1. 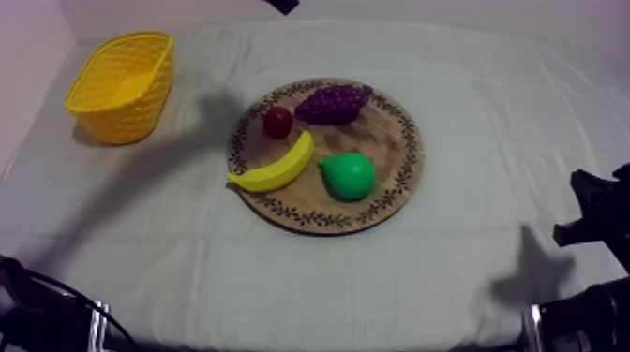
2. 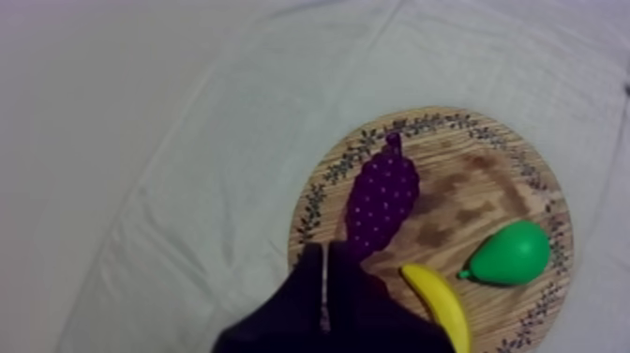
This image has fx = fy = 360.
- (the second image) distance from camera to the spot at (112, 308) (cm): 46
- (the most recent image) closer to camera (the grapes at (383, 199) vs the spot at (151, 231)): grapes at (383, 199)
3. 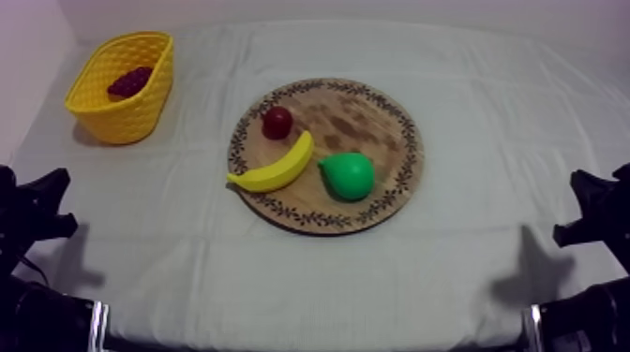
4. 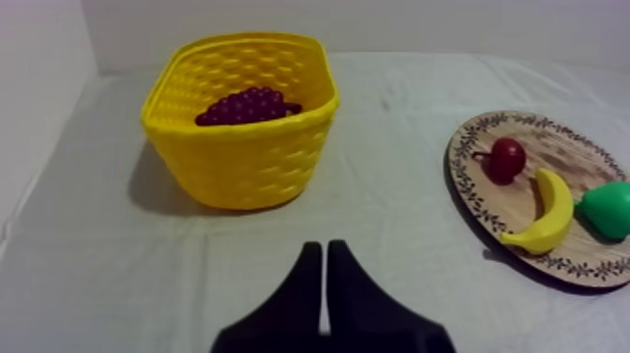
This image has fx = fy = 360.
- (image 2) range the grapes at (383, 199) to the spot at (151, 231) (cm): 33
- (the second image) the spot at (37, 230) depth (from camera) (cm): 39
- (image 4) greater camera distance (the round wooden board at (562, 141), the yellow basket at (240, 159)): round wooden board
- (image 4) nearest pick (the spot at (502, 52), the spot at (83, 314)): spot at (83, 314)
